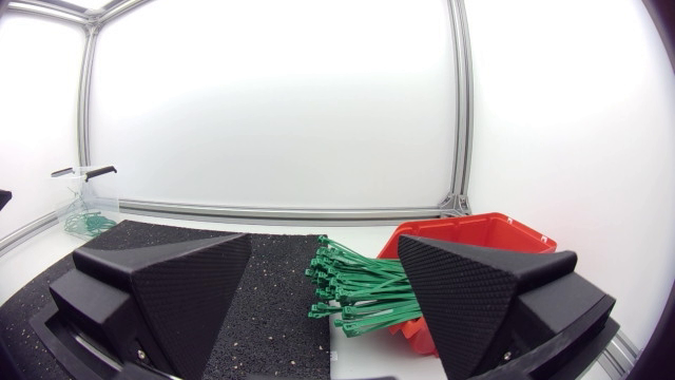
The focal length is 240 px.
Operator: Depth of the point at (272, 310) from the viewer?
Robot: The depth of the point at (272, 310) is 284 millimeters.
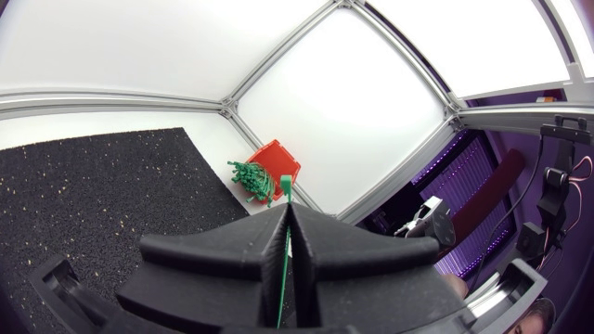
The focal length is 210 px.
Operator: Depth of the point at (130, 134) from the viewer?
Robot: The depth of the point at (130, 134) is 376 millimeters.
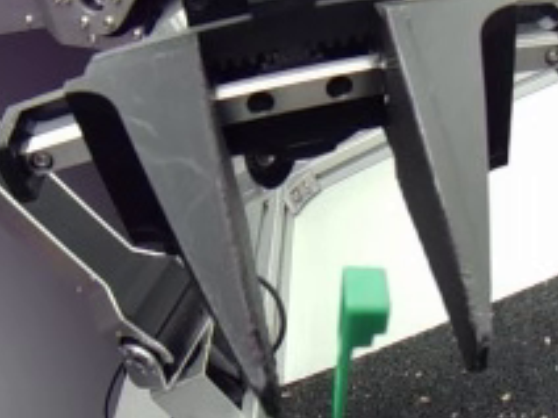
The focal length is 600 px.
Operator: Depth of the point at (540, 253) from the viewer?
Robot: The depth of the point at (540, 253) is 479 millimeters.
